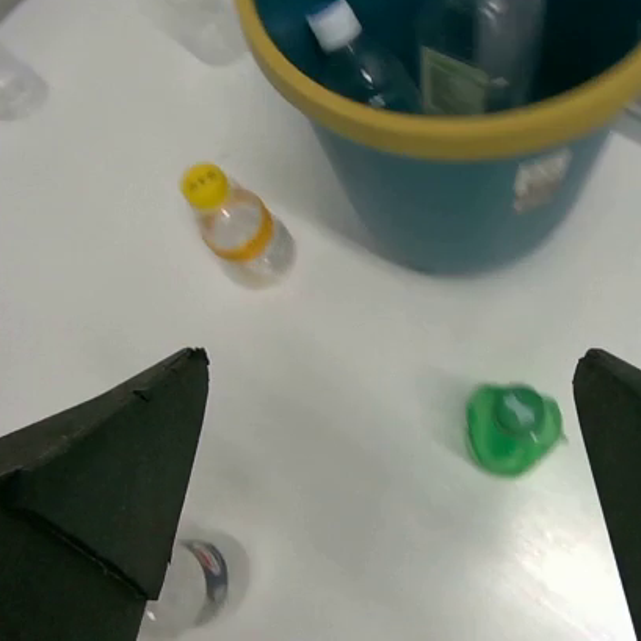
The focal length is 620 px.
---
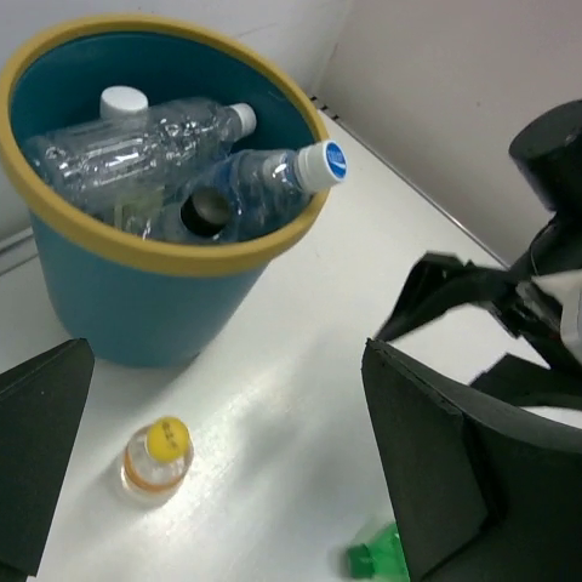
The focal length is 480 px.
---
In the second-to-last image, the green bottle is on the right.
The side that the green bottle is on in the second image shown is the right.
